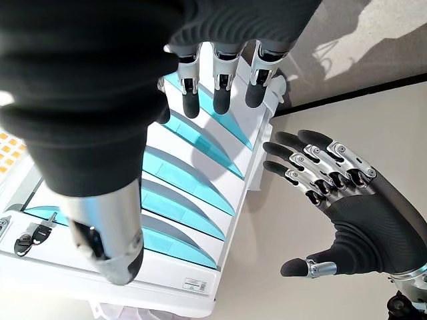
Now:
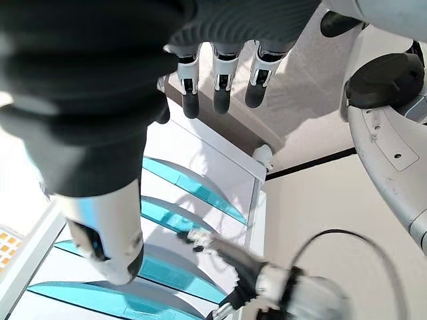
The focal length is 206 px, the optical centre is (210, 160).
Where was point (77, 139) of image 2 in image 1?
on the gripper
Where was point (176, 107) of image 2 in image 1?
hidden
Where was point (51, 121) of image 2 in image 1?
on the gripper
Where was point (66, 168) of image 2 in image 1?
on the gripper
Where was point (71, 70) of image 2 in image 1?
on the gripper
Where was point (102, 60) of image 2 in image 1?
on the gripper
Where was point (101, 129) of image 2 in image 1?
on the gripper
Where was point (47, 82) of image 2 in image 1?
on the gripper
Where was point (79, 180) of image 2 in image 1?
on the gripper
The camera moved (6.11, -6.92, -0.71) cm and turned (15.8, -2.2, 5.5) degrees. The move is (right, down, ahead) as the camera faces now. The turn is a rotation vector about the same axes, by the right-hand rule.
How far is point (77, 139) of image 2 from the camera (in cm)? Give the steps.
In image 1: it moves with the camera, so can't triangulate
Estimated depth ≈ 4.6 cm
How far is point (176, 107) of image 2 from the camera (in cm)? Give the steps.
In image 1: hidden, so can't triangulate
Estimated depth ≈ 68.7 cm
